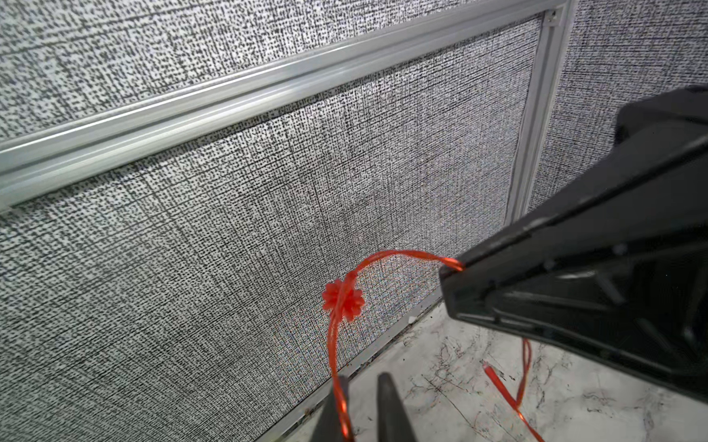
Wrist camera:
(1) How far is the surface at (589, 404) from me, looking through this camera?
a: 114mm b: 396mm c: 213mm
Solution: b
(2) Determine the distance from the surface at (589, 404) to the surface at (379, 93).
a: 1038mm b: 268mm c: 527mm
Solution: c
(3) what depth is the surface at (75, 184) at
a: 64mm b: 223mm c: 415mm d: 120mm
Solution: b
(4) Depth of the surface at (548, 151) from the viewer?
a: 586mm b: 1251mm c: 1827mm d: 856mm
Solution: a
(5) How far does the camera sit from the surface at (56, 273)?
a: 237mm b: 133mm
Solution: a
(6) The surface at (598, 247) is how far from the camera?
a: 119mm b: 216mm c: 392mm d: 65mm
Solution: d
